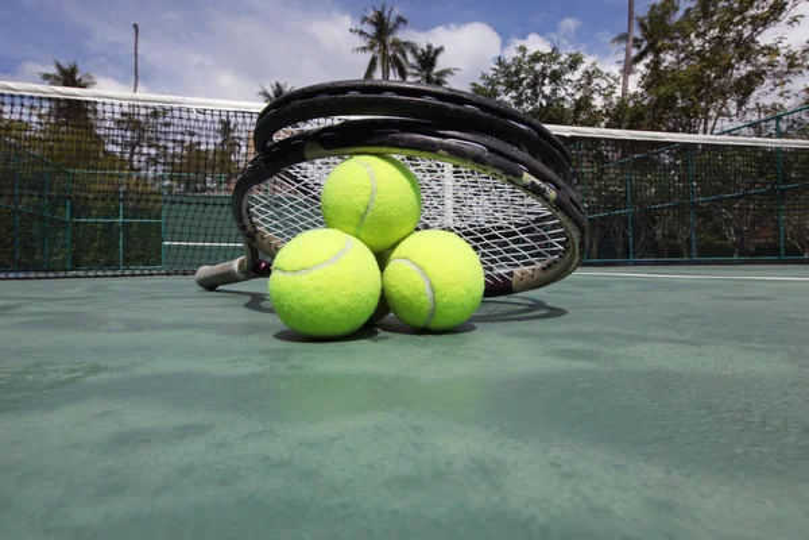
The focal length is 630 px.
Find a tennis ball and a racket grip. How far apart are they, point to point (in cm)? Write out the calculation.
Tennis ball: pixel (325, 284), depth ~ 40.5 cm
Racket grip: pixel (223, 273), depth ~ 73.5 cm
Offset in the image plane ~ 16.0 cm
Depth offset = 73.5 - 40.5 = 33.0 cm
Distance = sqrt(offset in the image plane**2 + depth offset**2) = sqrt(16.0**2 + 33.0**2) = 36.7 cm
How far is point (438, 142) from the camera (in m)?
0.416
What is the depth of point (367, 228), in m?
0.443
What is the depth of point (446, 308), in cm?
43.7
